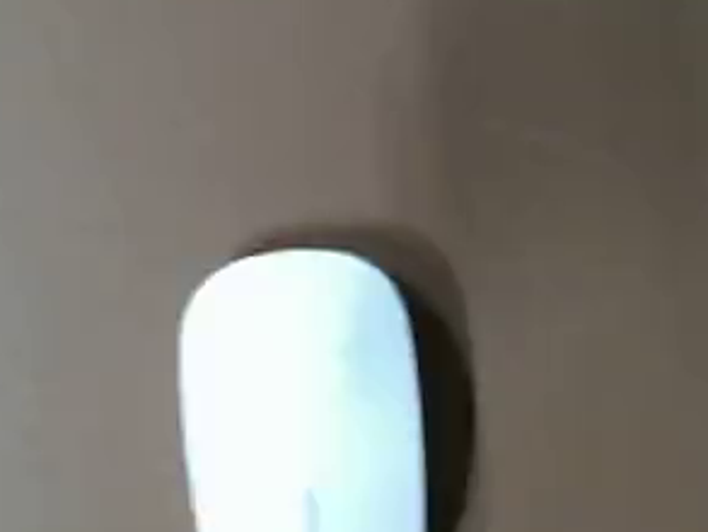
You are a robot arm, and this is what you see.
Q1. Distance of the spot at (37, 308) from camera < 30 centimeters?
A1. yes

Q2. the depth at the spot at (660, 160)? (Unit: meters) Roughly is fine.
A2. 0.25 meters

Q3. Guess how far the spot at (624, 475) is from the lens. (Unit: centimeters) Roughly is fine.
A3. 26 centimeters

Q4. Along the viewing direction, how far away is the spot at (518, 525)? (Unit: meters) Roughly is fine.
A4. 0.27 meters

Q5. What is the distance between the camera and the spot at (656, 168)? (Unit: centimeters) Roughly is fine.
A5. 25 centimeters

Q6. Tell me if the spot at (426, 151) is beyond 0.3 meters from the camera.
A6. no

